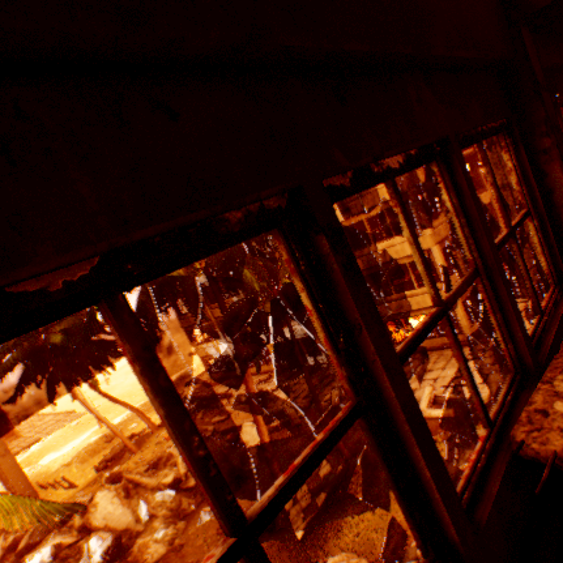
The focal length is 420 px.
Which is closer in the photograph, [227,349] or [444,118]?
[444,118]

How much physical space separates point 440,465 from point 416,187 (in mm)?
20564

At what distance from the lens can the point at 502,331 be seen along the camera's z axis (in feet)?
8.02

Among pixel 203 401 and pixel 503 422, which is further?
pixel 203 401

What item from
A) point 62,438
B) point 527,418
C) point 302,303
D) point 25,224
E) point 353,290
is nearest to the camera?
point 25,224

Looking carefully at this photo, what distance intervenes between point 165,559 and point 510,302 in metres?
15.8

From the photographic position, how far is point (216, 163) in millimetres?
1166

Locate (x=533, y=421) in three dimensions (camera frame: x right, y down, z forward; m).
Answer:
(1.29, 0.72, 2.00)

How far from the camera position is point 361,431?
17.9 meters

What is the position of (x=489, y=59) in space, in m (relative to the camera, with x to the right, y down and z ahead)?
(1.42, -1.50, 2.85)

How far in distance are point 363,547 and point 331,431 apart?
469 inches

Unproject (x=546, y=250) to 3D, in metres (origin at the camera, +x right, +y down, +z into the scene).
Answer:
(2.28, -0.26, 3.45)

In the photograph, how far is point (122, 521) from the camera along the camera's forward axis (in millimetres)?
17689

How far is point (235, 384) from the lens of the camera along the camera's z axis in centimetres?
3439

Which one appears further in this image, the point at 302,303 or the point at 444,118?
the point at 302,303

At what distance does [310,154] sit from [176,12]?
22.5 inches

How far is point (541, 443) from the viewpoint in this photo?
6.14 ft

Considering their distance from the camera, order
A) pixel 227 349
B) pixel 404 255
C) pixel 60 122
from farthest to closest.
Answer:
pixel 227 349, pixel 404 255, pixel 60 122

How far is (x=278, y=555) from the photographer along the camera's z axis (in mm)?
13185

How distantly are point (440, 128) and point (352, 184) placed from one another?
0.96 meters

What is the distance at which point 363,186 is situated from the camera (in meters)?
1.78

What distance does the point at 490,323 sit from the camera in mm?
2455

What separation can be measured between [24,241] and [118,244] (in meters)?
0.18
